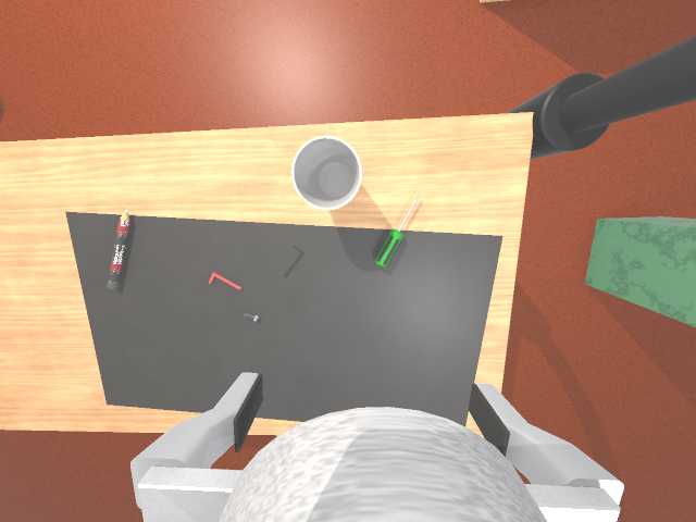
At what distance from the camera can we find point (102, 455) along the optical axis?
5.637 feet

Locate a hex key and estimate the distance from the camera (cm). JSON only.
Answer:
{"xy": [295, 261], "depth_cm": 41.3}

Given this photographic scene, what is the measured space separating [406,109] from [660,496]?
104.91 inches

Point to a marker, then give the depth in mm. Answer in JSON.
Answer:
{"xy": [119, 250], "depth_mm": 415}

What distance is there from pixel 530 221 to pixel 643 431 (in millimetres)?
1413

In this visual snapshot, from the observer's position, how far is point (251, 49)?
1103 millimetres

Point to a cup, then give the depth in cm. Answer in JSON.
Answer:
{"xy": [326, 172], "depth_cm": 37.7}

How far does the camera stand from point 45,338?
0.479 metres

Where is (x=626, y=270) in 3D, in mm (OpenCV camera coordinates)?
(1142, 38, 1057)

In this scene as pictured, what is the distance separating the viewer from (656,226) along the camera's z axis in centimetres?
94.7

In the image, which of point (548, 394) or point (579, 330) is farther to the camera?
point (548, 394)

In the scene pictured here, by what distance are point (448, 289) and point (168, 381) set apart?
1.762 ft

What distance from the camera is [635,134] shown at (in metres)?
1.100

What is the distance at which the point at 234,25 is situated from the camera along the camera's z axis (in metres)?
1.086

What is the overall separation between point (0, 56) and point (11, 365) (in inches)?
62.93

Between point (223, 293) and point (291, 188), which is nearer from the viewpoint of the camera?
point (291, 188)

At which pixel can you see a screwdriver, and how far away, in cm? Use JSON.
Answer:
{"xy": [392, 243], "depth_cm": 37.9}

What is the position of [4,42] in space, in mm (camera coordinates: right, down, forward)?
(-1529, -972, 1151)

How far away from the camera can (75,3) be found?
3.605 ft

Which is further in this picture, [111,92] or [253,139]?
[111,92]

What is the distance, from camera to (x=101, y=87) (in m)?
1.173
